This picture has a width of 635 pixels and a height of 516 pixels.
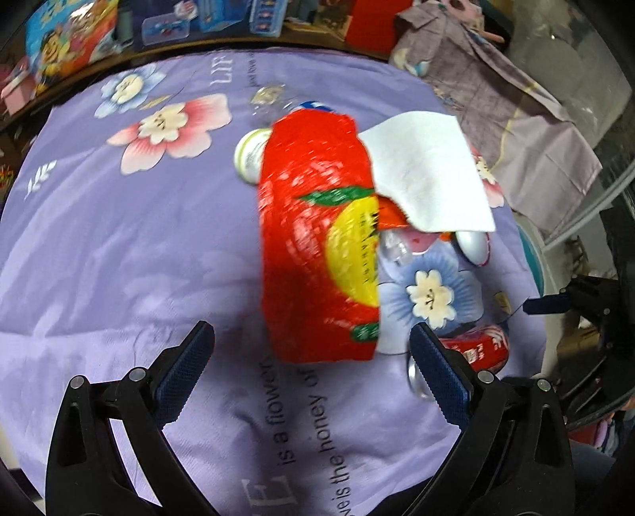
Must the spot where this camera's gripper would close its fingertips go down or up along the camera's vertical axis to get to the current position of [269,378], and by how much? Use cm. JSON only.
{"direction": "down", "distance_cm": 5.1}

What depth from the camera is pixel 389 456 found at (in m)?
0.140

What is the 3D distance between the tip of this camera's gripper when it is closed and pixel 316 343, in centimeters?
3.1

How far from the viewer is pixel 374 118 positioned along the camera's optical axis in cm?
34.1

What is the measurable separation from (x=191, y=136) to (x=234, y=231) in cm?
15.1

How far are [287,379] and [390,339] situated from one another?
0.303 feet

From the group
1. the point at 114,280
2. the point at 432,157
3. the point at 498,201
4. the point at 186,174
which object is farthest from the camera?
the point at 498,201

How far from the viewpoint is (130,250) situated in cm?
17.0

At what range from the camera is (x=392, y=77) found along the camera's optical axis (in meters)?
0.399

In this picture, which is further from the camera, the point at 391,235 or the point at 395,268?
the point at 395,268

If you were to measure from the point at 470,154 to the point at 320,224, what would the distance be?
16.4 centimetres

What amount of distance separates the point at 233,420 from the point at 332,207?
15.9 cm

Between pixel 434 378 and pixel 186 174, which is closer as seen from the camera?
pixel 434 378

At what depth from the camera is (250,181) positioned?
221 mm

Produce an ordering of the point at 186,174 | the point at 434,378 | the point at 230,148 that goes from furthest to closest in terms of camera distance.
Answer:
1. the point at 230,148
2. the point at 186,174
3. the point at 434,378

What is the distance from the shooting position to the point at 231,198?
0.709 feet

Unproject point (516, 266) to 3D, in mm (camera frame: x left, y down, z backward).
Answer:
(-322, 13, -280)

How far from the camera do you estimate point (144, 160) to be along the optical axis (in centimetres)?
21.3

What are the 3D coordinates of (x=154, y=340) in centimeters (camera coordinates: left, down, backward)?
(11.2, 6.0, -14.3)

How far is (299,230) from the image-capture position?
14.8 cm

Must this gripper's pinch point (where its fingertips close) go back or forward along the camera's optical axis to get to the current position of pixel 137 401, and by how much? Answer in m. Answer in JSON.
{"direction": "back", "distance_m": 0.081}

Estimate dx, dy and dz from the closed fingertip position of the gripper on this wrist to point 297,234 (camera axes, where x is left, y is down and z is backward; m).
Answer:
(0.007, -0.049, -0.017)

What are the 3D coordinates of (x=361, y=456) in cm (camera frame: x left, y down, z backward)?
(-3.9, 15.0, -13.6)

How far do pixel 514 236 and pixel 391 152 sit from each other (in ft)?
0.964

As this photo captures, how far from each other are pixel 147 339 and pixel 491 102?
1.054m

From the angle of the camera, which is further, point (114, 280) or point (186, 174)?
point (186, 174)

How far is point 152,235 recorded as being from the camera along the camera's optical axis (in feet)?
0.595
